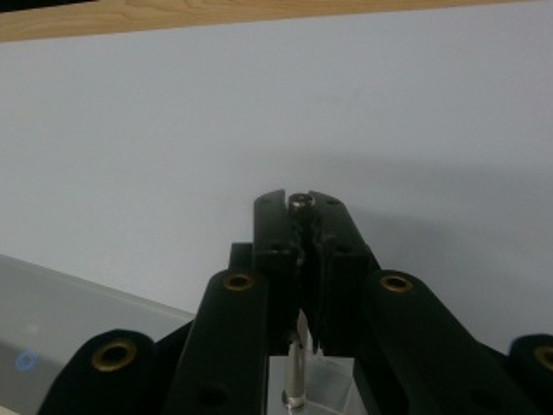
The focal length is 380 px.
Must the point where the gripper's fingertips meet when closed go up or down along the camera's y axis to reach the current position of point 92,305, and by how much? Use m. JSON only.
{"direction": "down", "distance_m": 0.034}

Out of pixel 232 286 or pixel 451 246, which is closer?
pixel 232 286

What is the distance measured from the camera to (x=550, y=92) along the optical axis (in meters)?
0.149

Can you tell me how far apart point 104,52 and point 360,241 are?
25.7 centimetres

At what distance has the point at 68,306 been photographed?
163 mm

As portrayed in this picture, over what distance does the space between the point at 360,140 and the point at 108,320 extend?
5.18 inches

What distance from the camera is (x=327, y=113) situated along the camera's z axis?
0.576ft

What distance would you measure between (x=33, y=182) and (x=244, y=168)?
5.32 inches

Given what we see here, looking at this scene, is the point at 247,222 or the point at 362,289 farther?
the point at 247,222

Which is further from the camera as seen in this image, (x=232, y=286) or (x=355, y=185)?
(x=355, y=185)

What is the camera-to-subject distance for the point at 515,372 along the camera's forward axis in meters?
0.059

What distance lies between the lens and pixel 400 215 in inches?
5.58

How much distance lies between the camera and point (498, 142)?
14.5cm

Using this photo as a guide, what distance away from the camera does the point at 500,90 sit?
0.156 metres

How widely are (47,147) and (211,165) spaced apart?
0.123m

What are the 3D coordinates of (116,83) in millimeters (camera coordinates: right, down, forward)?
(-104, -80, 238)

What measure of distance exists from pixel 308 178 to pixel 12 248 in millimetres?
161

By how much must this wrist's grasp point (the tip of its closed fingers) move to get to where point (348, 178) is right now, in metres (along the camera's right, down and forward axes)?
(0.026, -0.020, 0.043)

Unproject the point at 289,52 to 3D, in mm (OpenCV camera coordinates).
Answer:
(7, -84, 204)

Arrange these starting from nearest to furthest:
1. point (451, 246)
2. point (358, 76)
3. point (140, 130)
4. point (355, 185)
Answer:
point (451, 246)
point (355, 185)
point (358, 76)
point (140, 130)

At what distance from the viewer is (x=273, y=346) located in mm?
84

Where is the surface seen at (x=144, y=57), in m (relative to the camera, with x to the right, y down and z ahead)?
(-0.088, -0.099, 0.243)

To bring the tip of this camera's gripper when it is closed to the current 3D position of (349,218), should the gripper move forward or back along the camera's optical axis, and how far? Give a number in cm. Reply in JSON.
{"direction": "back", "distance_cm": 2.1}

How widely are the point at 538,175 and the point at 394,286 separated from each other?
9.5 centimetres

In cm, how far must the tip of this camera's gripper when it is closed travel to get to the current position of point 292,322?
3.3

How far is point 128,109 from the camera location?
221mm

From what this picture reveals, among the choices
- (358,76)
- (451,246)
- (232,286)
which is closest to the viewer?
(232,286)
